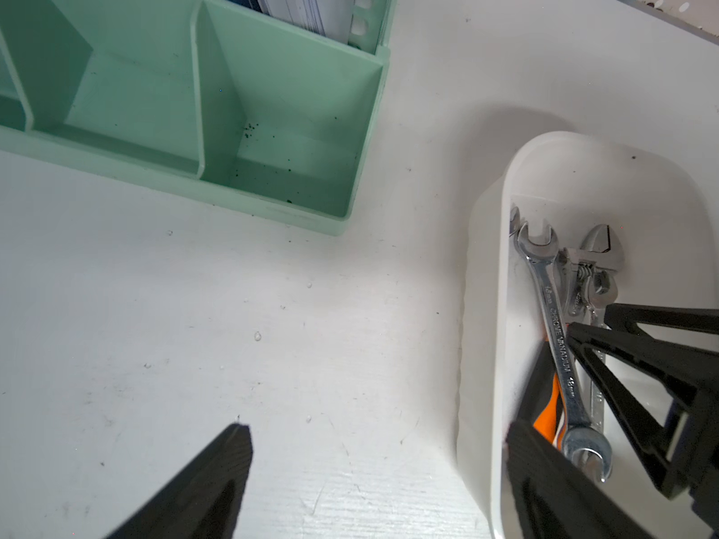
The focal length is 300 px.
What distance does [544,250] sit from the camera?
23.8 centimetres

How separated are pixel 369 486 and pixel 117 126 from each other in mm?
262

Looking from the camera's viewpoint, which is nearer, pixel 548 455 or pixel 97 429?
pixel 548 455

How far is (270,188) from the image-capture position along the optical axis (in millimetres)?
217

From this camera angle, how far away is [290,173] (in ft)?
0.72

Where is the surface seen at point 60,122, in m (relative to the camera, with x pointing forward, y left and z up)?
(0.178, 0.164, 0.076)

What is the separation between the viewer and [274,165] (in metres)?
0.22

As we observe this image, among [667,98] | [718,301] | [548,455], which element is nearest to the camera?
[548,455]

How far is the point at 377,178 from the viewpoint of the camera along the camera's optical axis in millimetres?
232

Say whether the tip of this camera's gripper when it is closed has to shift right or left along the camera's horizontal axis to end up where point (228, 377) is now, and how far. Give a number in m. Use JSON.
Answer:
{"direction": "left", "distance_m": 0.090}

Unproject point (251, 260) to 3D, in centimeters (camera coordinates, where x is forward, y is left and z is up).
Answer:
(21.3, 7.3, 0.6)

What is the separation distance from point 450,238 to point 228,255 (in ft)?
0.53

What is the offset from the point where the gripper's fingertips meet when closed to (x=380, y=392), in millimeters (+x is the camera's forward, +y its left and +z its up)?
(120, -9, -33)

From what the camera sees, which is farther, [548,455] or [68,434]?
[68,434]

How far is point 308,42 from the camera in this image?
14.2 cm

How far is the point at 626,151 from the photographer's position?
19.0 cm

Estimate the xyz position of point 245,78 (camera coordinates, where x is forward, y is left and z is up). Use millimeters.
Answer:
(177, 65, 103)

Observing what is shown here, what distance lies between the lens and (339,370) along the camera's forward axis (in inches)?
8.39

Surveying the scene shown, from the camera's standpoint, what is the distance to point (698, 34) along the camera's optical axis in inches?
12.19

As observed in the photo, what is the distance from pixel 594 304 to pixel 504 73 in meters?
0.20

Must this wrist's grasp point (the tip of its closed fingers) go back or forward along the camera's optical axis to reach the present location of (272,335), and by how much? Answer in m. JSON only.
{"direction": "forward", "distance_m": 0.114}

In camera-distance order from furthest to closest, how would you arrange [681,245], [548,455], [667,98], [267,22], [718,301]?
[667,98] > [681,245] > [718,301] > [267,22] > [548,455]

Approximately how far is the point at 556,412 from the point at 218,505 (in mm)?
229

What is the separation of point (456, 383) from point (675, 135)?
329 mm

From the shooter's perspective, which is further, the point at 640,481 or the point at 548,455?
the point at 640,481

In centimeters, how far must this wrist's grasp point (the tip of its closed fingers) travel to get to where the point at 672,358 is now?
14.0

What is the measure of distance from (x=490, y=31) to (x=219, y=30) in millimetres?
238
